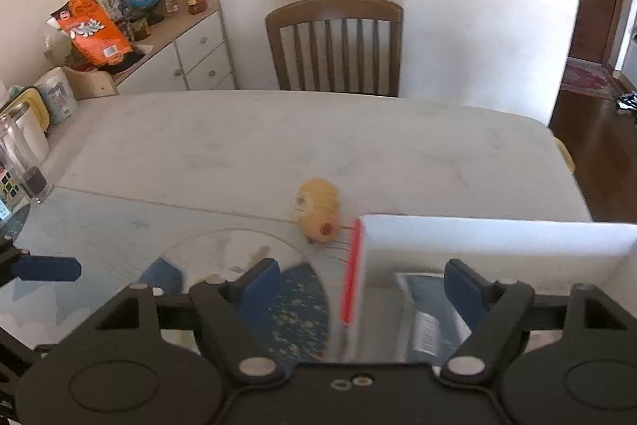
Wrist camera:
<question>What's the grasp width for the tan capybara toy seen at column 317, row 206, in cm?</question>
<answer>4.7 centimeters</answer>
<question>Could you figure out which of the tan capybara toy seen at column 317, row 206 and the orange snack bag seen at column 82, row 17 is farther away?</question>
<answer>The orange snack bag</answer>
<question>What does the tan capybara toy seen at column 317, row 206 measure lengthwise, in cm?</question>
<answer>7.3 centimeters</answer>
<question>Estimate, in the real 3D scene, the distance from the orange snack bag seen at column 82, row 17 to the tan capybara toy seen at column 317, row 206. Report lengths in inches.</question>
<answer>31.3 inches</answer>
